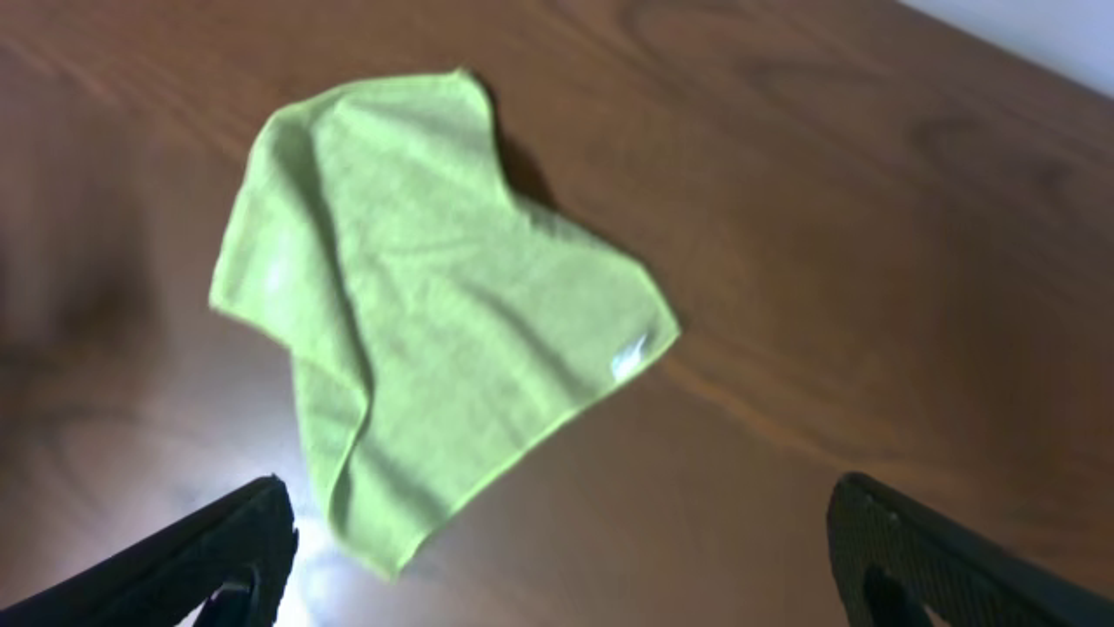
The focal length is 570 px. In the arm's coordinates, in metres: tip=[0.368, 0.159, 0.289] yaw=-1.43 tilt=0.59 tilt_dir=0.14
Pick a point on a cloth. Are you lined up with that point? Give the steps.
Cloth: pixel (462, 316)
Going straight down, the gripper lands at: (551, 431)
Gap right in the picture ≈ -0.064 m
Gap up in the picture ≈ 0.079 m
Picture right, in the arm's axes = (cos(yaw), sin(yaw)) = (cos(-1.43), sin(-1.43)) = (0.140, -0.990)
Picture up, in the arm's axes = (-sin(yaw), cos(yaw)) = (0.990, 0.140)
Move = gap right · picture right + gap up · picture up = -0.064 · (0.140, -0.990) + 0.079 · (0.990, 0.140) = (0.069, 0.074) m
Goal = tip + move = (0.368, 0.159) + (0.069, 0.074) = (0.437, 0.233) m
Length of the move = √(0.069² + 0.074²) = 0.101 m
Lined up (within 0.02 m)? 0.101 ≥ 0.02, so no
